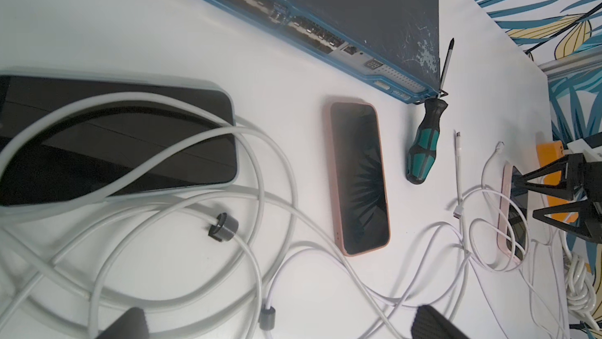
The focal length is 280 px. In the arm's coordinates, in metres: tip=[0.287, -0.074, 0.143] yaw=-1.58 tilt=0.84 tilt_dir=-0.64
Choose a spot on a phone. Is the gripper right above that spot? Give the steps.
Phone: at (357, 184)
Spot straight below the gripper: (183, 263)
Gap right in the picture: about 0.170 m
Gap up in the picture: about 0.060 m
Picture right, in the arm's axes = (cos(yaw), sin(yaw)) = (cos(-1.58), sin(-1.58)) = (-0.009, -1.000)
Picture up, in the arm's axes = (-sin(yaw), cos(yaw)) = (1.000, -0.009)
Move = gap right * picture right + gap up * picture up = 0.170 * (-0.009, -1.000) + 0.060 * (1.000, -0.009) = (0.058, -0.171) m
Goal = tip + move = (0.287, -0.074) + (0.058, -0.171) = (0.345, -0.245) m
Length of the move = sqrt(0.058^2 + (-0.171)^2) = 0.181 m
Lined up (within 0.02 m)? 0.181 >= 0.02, so no
